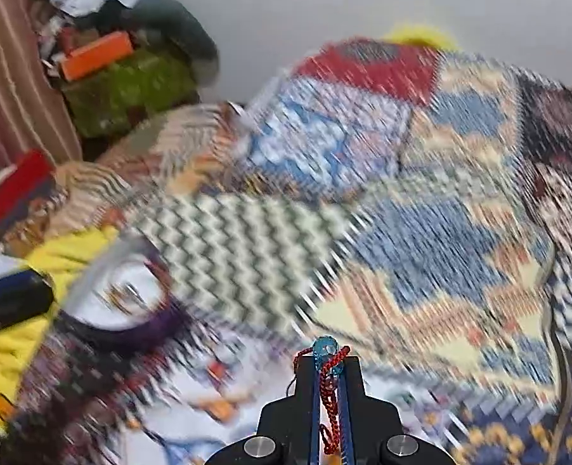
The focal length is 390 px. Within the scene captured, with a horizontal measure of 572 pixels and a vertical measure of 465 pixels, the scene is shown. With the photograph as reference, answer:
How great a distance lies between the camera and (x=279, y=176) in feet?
1.667

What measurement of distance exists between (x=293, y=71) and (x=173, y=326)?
1.644ft

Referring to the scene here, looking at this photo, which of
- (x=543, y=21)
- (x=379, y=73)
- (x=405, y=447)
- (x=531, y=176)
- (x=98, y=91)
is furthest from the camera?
(x=98, y=91)

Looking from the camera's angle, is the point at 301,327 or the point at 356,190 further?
the point at 356,190

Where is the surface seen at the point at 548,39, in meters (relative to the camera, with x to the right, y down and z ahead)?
(0.828, -0.662, 0.955)

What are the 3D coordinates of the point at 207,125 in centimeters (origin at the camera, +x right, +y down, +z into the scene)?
(-20.8, -28.2, 99.7)

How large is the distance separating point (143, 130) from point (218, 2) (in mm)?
730

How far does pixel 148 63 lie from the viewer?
1420mm

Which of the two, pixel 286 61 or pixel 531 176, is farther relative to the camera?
pixel 286 61

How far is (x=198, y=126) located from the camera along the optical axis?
100.8 cm

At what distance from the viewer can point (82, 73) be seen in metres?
1.255

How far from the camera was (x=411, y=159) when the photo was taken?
0.494 meters

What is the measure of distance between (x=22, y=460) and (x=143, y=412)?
0.393ft

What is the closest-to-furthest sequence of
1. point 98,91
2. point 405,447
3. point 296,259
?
point 405,447 < point 296,259 < point 98,91

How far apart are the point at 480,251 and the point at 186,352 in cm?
24.5

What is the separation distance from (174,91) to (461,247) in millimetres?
1570

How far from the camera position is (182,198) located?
0.383 m

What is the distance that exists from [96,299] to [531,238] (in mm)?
393

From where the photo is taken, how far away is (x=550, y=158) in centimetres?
46.1

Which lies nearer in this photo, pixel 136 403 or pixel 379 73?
pixel 136 403

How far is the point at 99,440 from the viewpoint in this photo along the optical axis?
0.219 meters

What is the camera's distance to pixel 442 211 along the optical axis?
1.027ft

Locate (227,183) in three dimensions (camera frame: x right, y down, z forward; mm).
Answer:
(-78, -67, 520)
